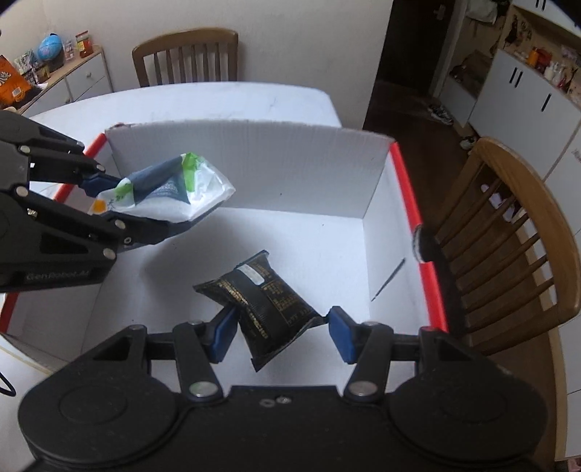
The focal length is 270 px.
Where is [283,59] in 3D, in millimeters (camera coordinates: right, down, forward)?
(-5, -807, 959)

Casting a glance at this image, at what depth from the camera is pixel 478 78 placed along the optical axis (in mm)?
1514

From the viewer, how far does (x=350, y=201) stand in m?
0.273

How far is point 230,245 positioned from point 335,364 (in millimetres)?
149

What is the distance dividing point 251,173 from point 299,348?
0.166 m

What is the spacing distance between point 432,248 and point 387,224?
0.579 metres

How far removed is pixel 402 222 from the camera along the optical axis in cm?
18.0

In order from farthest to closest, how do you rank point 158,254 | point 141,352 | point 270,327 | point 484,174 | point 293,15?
1. point 484,174
2. point 293,15
3. point 158,254
4. point 270,327
5. point 141,352

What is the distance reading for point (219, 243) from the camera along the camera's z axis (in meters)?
0.267

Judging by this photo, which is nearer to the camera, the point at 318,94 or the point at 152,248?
the point at 152,248

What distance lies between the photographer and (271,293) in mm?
142

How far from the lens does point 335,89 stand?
107.0cm

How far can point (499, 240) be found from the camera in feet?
1.615

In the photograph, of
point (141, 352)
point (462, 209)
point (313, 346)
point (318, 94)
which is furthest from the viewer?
point (462, 209)

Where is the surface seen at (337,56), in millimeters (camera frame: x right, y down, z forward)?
(227, -820, 931)

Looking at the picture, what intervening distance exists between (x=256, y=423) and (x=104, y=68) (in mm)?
1506

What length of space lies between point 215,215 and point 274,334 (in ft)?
0.614

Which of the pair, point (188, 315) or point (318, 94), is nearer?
point (188, 315)

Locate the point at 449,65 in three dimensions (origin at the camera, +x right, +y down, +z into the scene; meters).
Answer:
(1.646, -1.814, 1.860)

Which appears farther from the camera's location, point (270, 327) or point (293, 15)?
point (293, 15)

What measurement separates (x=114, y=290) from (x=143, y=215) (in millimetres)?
127

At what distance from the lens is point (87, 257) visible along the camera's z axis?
0.095m

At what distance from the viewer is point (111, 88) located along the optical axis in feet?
3.257
